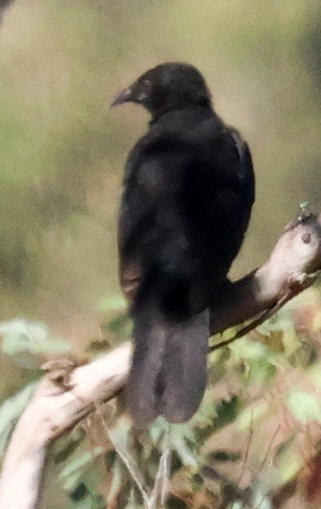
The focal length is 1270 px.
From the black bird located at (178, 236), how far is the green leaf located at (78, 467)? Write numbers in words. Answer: Thirty-one centimetres
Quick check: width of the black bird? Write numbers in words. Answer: Thirteen centimetres
